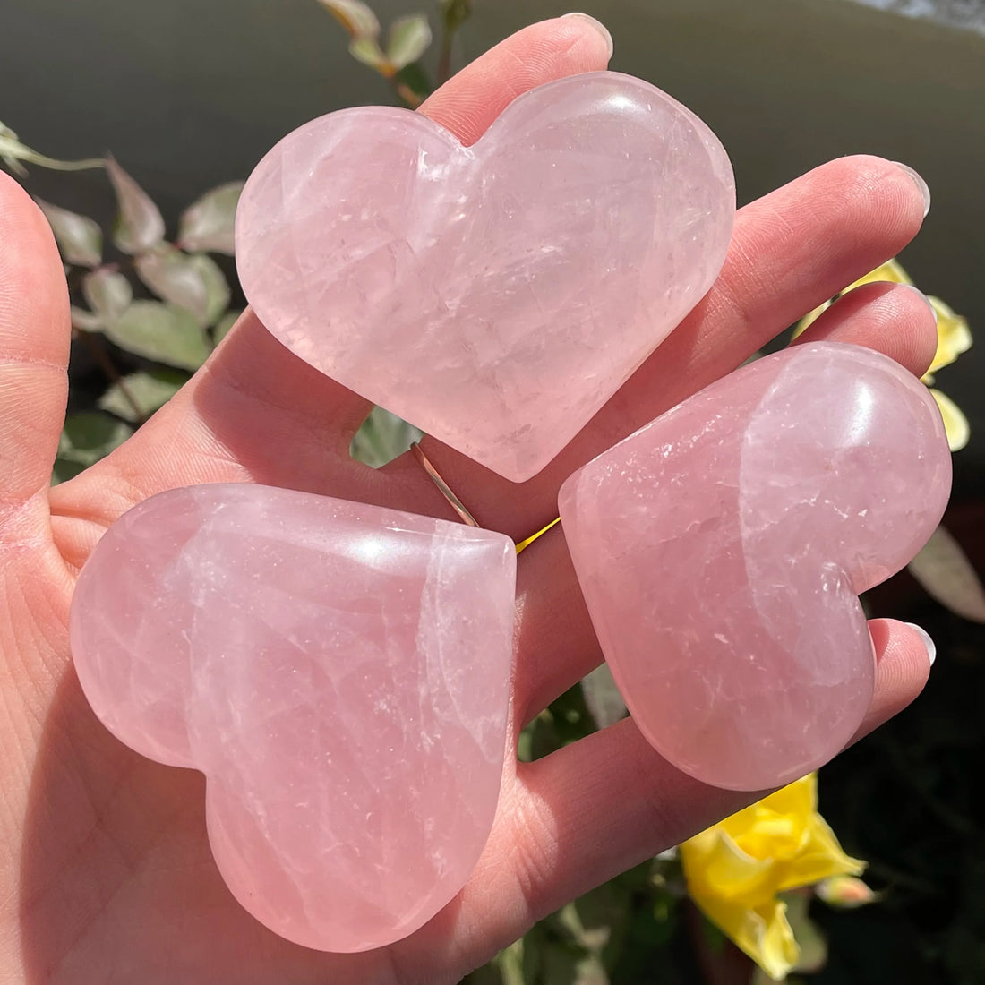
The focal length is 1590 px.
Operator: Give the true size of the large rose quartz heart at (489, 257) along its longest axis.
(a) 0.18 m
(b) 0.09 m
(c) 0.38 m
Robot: b
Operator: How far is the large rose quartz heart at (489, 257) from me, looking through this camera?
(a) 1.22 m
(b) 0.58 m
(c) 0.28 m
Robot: c
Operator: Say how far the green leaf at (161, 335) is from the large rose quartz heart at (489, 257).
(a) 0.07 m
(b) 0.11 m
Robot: a
